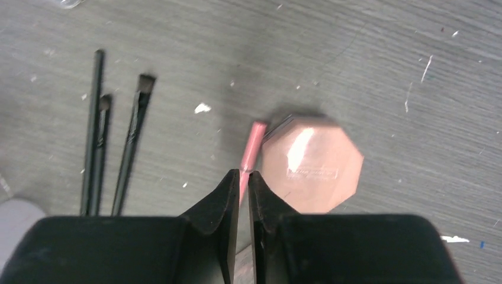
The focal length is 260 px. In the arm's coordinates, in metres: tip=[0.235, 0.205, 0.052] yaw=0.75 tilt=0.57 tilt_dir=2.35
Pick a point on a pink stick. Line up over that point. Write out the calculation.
Pink stick: pixel (257, 133)
Where the gripper would land: (244, 152)
Error right in the picture ≈ 0.009 m
Error up in the picture ≈ 0.015 m
Picture right, in the arm's axes = (cos(yaw), sin(yaw)) = (cos(0.75), sin(0.75)) = (0.732, 0.682)
Picture up, in the arm's axes = (-sin(yaw), cos(yaw)) = (-0.682, 0.732)
Move = error right · picture right + error up · picture up = 0.009 · (0.732, 0.682) + 0.015 · (-0.682, 0.732) = (-0.004, 0.017) m
Target = tip + move = (0.235, 0.205) + (-0.004, 0.017) = (0.231, 0.222) m
Distance to move = √((-0.004)² + 0.017²) = 0.017 m
Lined up to begin with (within 0.02 m)? 0.017 < 0.02, so yes
